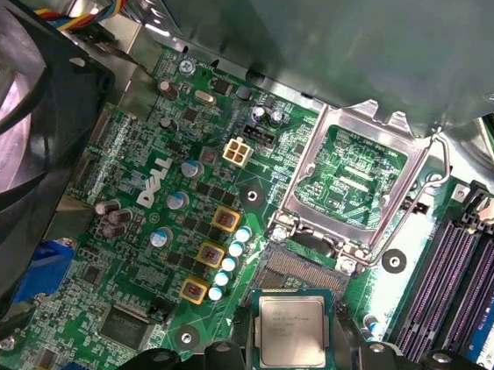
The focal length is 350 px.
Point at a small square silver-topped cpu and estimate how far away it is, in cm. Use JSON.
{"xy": [291, 323], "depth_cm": 15.7}
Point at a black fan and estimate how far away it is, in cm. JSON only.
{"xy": [49, 88], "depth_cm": 10.2}
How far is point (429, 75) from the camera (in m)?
0.11
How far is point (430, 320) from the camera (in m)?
0.16
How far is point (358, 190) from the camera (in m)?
0.17
